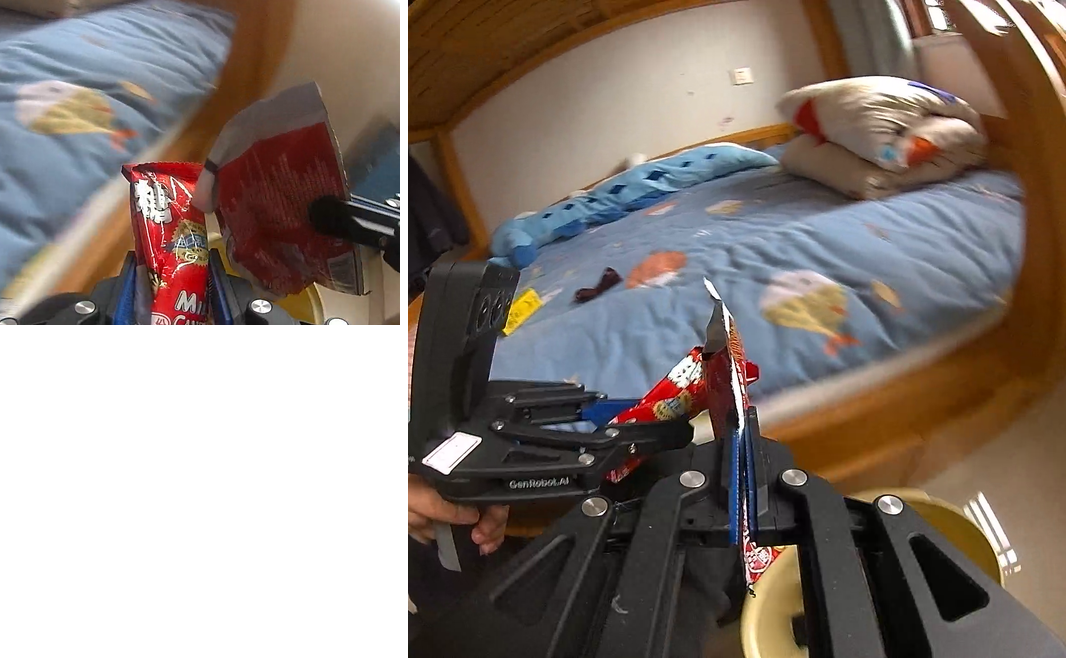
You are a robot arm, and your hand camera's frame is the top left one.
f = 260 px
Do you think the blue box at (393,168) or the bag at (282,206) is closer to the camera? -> The bag
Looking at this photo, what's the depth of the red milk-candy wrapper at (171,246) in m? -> 0.105 metres
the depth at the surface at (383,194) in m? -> 0.839 metres
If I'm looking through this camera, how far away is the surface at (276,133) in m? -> 0.111 metres
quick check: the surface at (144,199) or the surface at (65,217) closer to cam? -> The surface at (144,199)
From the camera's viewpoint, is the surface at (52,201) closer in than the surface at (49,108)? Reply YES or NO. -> YES
